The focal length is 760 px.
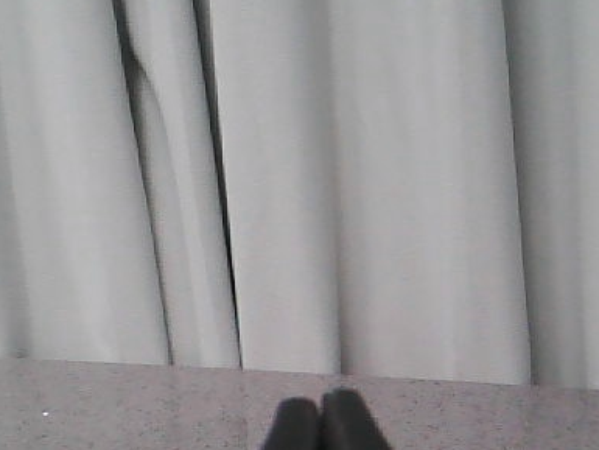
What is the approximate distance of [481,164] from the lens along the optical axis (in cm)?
61.8

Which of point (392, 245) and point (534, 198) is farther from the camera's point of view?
point (392, 245)

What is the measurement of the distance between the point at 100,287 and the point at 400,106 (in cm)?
34.3

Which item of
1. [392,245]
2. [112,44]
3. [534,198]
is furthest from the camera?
[112,44]

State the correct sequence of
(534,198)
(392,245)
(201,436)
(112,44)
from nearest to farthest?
(201,436) → (534,198) → (392,245) → (112,44)

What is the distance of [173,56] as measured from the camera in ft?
2.249

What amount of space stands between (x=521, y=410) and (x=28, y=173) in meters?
0.526

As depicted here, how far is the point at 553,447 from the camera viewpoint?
1.715 ft

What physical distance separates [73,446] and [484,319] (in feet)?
1.125

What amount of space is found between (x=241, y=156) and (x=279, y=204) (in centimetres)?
5.4

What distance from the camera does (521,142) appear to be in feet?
2.040

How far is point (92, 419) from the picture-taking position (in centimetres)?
62.5

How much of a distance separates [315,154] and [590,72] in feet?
0.766

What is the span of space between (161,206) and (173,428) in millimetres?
226

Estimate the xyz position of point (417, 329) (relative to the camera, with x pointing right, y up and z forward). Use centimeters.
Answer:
(10.5, -9.2, 66.9)

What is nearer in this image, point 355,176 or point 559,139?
point 559,139

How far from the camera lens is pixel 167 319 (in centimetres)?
75.1

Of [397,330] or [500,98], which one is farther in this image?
[397,330]

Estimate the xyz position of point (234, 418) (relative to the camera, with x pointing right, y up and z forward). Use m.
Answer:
(-0.052, -0.155, 0.609)

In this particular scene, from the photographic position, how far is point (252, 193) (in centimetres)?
68.4

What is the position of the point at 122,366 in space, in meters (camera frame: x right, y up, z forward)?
(-0.172, -0.138, 0.744)

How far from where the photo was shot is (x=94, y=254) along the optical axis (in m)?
0.751

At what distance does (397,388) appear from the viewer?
25.43 inches
